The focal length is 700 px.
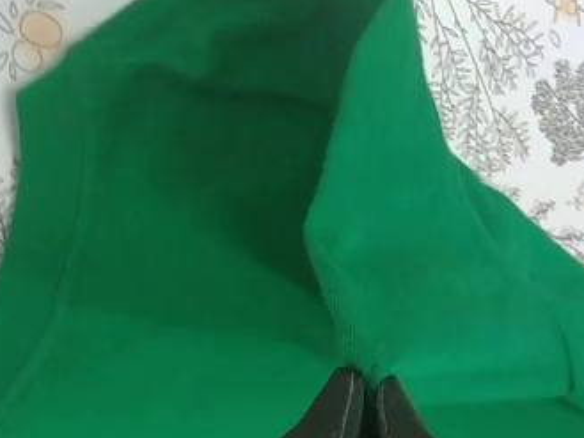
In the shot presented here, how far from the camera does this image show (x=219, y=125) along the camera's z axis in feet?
0.89

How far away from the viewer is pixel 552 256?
0.34 metres

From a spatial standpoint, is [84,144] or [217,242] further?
[217,242]

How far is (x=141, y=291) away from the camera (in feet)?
0.88

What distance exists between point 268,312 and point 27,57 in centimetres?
12.5

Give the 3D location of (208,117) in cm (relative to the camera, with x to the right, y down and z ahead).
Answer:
(-3.0, -3.7, 27.0)

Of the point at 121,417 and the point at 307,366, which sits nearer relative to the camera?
the point at 121,417

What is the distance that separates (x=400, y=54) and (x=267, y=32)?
72 mm

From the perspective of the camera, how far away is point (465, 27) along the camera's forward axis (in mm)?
318

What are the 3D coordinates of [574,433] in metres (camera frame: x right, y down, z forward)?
(0.155, 0.117, 0.358)

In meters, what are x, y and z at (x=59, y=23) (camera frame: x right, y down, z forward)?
(-0.077, -0.064, 0.251)

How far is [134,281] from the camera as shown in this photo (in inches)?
10.50

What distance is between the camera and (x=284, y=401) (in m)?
0.29

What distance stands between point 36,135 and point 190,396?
0.363 ft

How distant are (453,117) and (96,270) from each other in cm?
17.0

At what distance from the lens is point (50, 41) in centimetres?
25.0

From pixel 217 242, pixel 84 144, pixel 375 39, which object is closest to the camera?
pixel 375 39

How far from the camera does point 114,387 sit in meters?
0.27

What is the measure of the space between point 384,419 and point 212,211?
0.18m

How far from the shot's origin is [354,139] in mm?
206

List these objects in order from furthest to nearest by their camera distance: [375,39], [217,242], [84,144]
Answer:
[217,242]
[84,144]
[375,39]

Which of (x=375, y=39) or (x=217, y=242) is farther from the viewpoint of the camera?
(x=217, y=242)

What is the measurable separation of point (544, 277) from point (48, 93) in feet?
0.76
